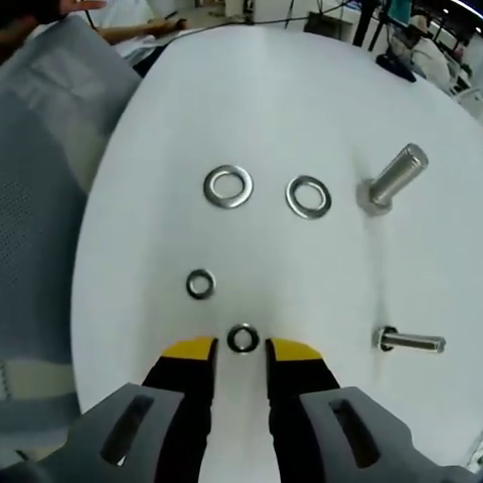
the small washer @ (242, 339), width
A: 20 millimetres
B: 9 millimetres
A
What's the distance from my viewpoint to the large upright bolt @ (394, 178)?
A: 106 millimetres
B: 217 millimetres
A
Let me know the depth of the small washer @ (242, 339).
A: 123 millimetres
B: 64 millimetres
A
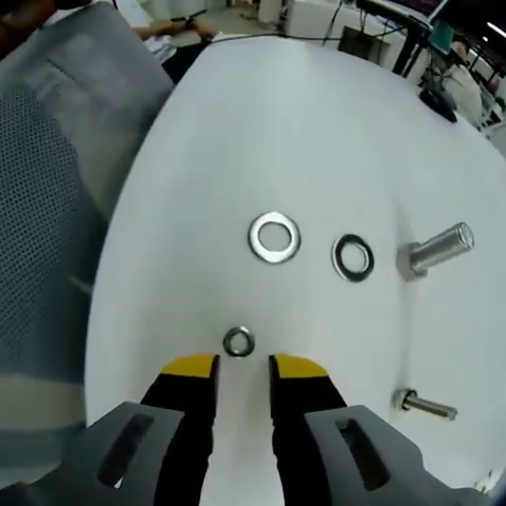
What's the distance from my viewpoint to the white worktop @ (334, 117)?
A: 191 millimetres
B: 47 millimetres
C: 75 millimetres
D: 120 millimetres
A
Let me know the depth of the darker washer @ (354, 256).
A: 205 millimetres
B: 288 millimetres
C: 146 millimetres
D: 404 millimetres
C
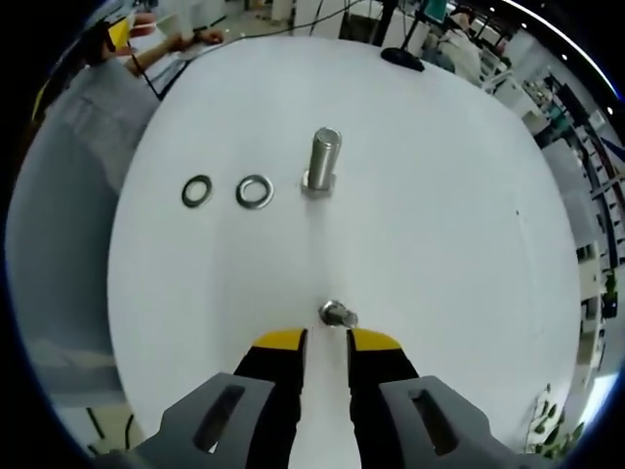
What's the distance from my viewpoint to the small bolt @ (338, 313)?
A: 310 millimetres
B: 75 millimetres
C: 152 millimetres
C
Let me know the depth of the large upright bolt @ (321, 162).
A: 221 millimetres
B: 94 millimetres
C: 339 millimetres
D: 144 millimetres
D
